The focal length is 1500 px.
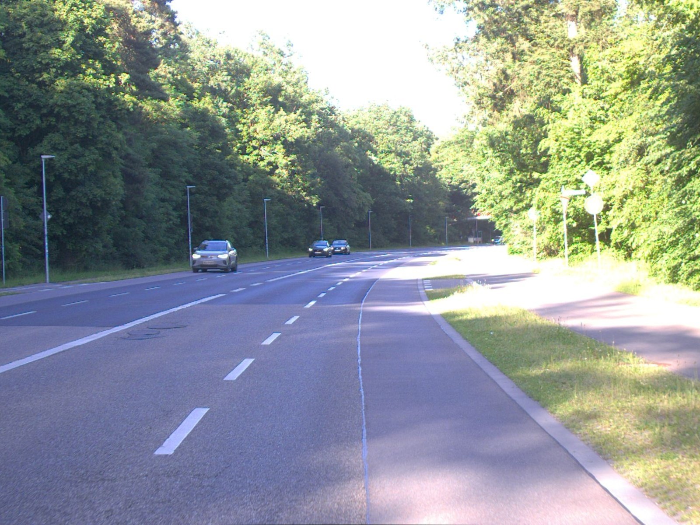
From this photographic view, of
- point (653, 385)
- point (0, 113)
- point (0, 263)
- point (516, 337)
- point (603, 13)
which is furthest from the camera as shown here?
point (603, 13)

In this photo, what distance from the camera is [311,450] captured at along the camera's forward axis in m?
11.4

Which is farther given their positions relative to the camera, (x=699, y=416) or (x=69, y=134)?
(x=69, y=134)

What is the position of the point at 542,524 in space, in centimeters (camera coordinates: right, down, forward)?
(110, 148, 854)

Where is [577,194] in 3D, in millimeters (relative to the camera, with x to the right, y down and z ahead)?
(8962, -2643, 59099)

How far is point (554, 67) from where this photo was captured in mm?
71985

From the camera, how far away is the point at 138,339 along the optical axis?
974 inches

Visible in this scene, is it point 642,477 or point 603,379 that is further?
point 603,379

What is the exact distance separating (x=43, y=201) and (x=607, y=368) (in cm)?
5088

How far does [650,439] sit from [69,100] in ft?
196

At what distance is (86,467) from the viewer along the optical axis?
10.4 meters

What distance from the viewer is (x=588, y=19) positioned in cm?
7243

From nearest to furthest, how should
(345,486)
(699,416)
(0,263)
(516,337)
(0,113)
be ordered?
(345,486), (699,416), (516,337), (0,263), (0,113)

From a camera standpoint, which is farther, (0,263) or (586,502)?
(0,263)

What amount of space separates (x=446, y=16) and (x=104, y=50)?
16.5 metres

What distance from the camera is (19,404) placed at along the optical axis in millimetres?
14535

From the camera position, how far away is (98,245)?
74.6 m

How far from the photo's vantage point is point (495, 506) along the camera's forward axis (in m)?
8.91

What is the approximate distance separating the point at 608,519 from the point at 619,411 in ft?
16.9

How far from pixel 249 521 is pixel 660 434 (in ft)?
15.1

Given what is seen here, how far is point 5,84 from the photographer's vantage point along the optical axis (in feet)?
222

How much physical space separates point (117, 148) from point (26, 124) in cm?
478

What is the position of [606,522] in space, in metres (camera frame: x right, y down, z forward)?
(1.48, 1.49, 8.66)
